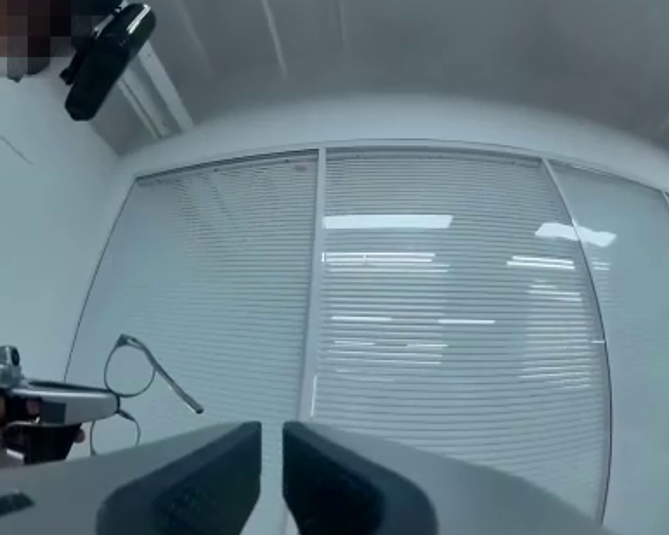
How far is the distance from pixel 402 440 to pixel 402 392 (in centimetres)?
14.0

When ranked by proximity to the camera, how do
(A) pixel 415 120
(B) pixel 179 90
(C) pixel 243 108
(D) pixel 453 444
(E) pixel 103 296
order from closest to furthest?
(D) pixel 453 444, (E) pixel 103 296, (A) pixel 415 120, (C) pixel 243 108, (B) pixel 179 90

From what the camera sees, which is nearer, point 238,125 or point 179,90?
point 238,125

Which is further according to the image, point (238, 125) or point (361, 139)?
point (238, 125)

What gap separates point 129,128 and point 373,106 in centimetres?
167.6

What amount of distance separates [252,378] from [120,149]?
1797 mm

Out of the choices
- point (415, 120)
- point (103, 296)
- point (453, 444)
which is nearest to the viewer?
point (453, 444)

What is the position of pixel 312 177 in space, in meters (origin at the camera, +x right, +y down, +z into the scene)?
(-0.085, -0.397, 1.137)

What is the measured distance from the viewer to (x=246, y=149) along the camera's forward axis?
48.23 inches

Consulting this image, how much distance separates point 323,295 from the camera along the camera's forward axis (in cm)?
87.7

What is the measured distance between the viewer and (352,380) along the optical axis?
75.3 centimetres

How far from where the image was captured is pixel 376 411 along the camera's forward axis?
71.1 centimetres

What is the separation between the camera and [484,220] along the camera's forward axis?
3.268ft

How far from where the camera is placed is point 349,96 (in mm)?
1389

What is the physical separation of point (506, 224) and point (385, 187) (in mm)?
495

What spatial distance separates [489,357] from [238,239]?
0.977 meters

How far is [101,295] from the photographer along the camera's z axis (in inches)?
34.57

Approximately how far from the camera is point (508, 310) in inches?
32.81

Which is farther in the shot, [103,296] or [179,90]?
[179,90]

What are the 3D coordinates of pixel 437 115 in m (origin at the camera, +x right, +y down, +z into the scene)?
(0.554, -0.776, 1.281)

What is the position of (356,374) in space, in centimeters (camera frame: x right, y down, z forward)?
(7.4, 31.9, 75.9)

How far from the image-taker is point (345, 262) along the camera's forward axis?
931 mm

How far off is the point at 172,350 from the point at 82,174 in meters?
1.266
